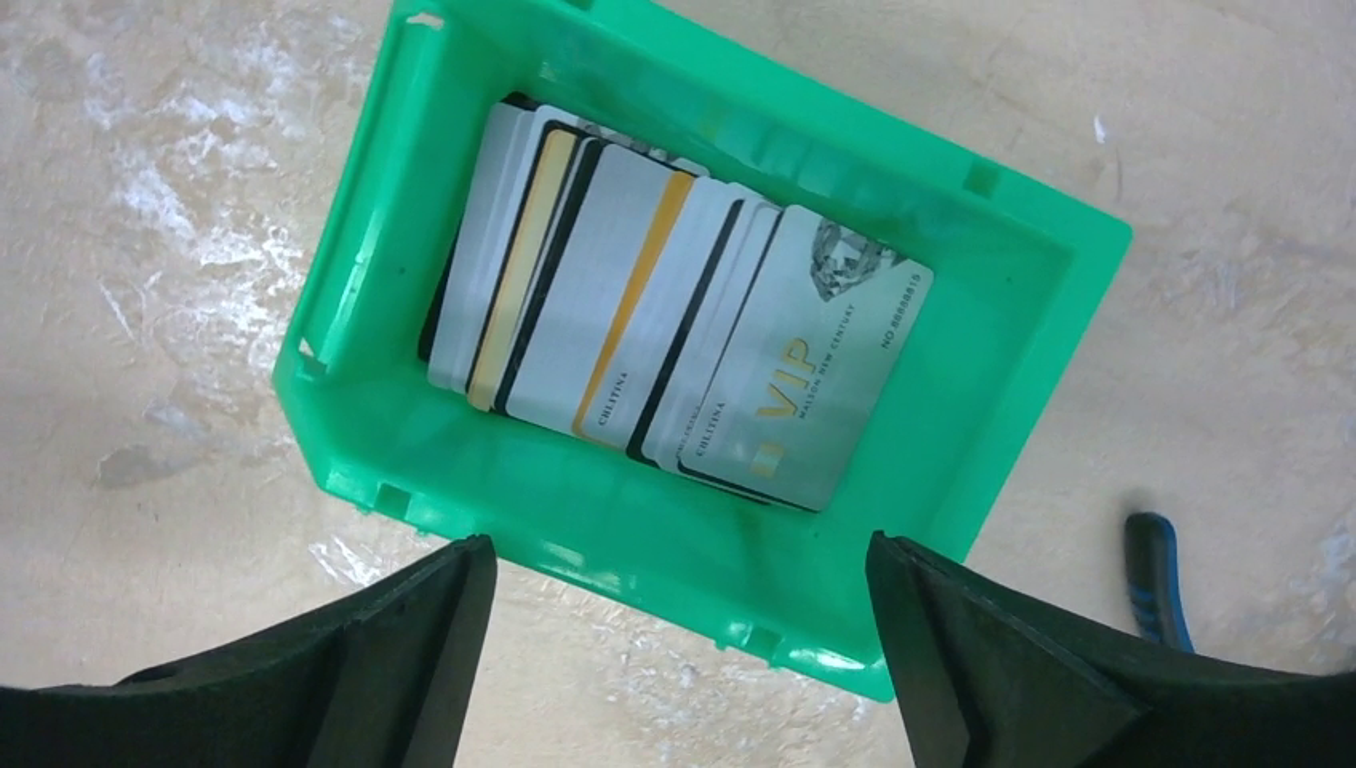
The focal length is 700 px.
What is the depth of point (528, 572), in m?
0.24
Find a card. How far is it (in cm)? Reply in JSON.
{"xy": [840, 292], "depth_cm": 21.1}
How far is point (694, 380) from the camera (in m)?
0.21
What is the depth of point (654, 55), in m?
0.14
